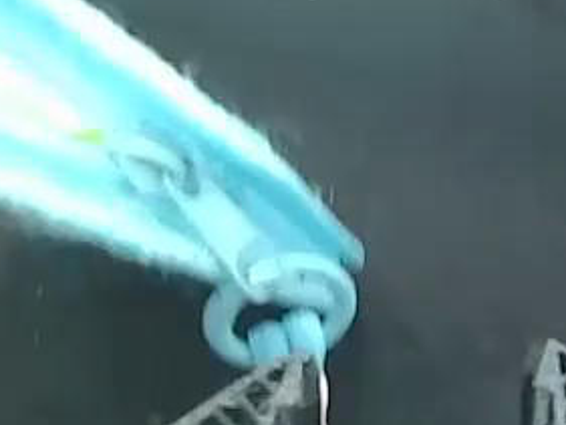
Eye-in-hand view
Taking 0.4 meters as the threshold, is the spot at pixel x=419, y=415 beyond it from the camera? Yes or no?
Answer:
no
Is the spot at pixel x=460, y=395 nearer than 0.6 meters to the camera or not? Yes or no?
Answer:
yes
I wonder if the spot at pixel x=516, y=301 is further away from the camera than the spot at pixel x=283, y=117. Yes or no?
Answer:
no
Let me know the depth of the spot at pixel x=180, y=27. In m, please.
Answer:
Judging by eye, the spot at pixel x=180, y=27 is 0.401 meters from the camera.
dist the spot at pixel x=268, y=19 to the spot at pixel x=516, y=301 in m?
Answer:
The 3D distance between the spot at pixel x=268, y=19 and the spot at pixel x=516, y=301 comes to 0.180 meters.
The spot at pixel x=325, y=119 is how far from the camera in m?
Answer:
The spot at pixel x=325, y=119 is at a depth of 0.364 meters.
